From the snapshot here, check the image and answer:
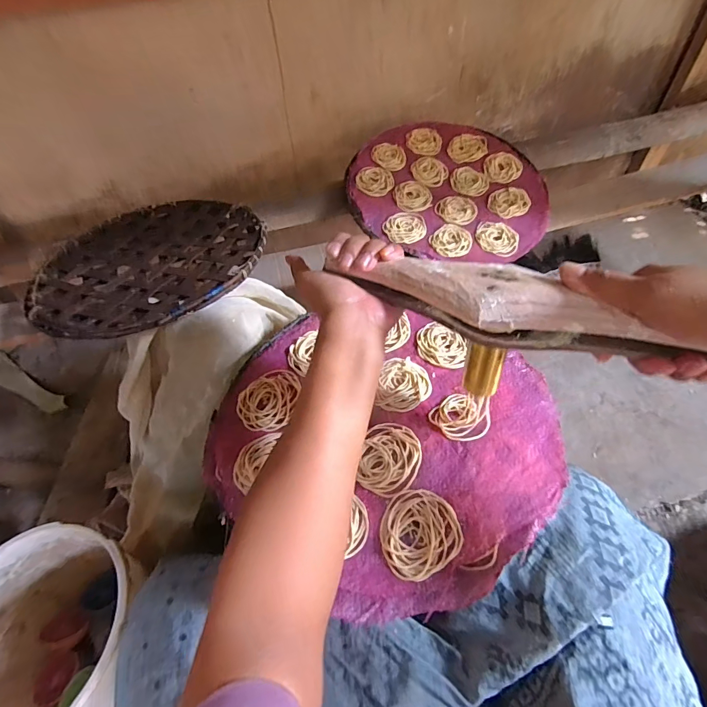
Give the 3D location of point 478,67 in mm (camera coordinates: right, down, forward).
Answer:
(278, -635, 886)

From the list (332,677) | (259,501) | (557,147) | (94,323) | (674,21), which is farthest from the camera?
(674,21)

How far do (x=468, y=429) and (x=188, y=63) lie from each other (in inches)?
35.00

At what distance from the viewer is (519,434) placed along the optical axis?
15.66 inches

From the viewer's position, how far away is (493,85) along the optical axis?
91.8cm

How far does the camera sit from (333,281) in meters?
0.345

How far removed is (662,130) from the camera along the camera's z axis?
2.721ft

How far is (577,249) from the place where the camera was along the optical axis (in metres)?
1.125

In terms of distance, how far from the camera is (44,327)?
0.513 metres

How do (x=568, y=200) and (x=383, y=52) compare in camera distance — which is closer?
(x=383, y=52)

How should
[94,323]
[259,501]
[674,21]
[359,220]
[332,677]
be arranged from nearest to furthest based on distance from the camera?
[259,501] < [332,677] < [94,323] < [359,220] < [674,21]

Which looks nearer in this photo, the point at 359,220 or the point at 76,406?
the point at 359,220

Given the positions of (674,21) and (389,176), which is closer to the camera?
(389,176)

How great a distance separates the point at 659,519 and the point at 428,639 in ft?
1.835

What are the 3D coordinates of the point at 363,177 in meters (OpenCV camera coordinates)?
(0.018, -0.323, 0.732)

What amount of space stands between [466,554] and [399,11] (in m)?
0.959

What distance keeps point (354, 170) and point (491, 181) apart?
254mm

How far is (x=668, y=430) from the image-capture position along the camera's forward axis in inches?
31.47

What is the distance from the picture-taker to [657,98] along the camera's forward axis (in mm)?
994

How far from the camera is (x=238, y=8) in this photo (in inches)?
29.32

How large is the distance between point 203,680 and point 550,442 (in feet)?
1.100

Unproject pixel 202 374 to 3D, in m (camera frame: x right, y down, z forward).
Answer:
(-0.199, 0.028, 0.526)

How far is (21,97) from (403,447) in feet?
3.240
